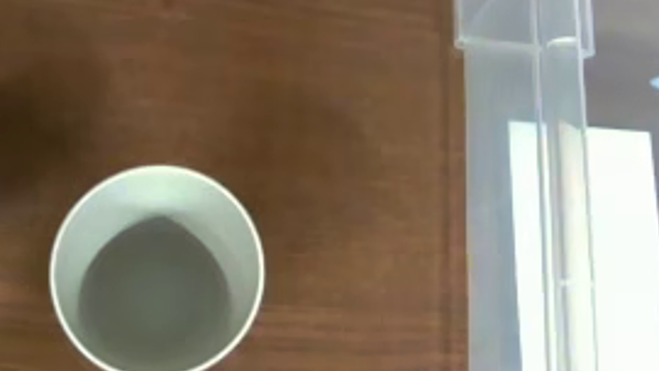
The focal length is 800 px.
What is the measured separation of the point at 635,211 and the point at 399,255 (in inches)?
4.73

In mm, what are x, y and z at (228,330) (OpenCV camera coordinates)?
(-41, 58, 317)

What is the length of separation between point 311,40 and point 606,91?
15.3cm

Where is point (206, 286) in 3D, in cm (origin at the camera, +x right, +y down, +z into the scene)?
(-5.8, 4.6, 36.2)

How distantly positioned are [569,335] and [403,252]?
0.14 m

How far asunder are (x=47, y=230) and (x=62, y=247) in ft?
0.28

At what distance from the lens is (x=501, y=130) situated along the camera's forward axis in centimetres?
37.0

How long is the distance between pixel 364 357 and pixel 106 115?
168 mm

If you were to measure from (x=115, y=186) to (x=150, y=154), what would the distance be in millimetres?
92

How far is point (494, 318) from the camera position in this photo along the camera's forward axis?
0.39 metres

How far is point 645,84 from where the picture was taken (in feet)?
1.45

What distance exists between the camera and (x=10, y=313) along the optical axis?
0.34 meters

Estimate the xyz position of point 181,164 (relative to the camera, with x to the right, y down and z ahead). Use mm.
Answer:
(-73, -10, 380)

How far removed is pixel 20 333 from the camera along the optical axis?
13.49 inches

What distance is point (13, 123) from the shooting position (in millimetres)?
368

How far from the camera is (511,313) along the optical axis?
1.278 ft

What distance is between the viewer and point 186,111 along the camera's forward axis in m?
0.39

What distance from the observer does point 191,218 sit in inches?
13.03
